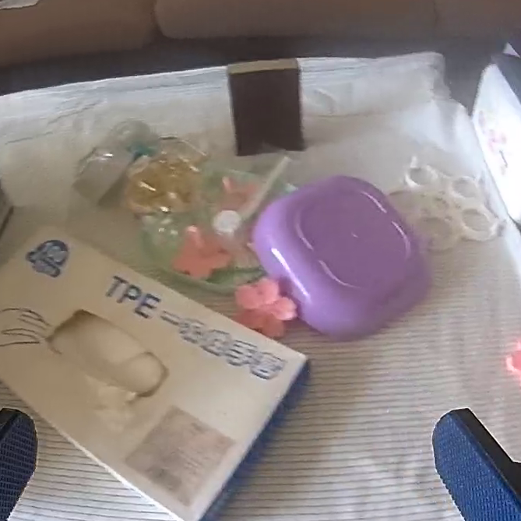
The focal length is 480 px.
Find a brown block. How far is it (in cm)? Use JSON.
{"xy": [265, 107], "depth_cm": 44.8}
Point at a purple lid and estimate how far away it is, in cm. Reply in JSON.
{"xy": [341, 259], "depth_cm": 33.3}
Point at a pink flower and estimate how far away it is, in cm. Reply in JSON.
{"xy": [265, 301], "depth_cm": 33.7}
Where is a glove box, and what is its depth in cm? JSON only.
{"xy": [131, 367], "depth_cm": 32.6}
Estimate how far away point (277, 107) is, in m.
0.448
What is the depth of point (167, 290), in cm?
34.8
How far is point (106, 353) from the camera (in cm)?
33.8
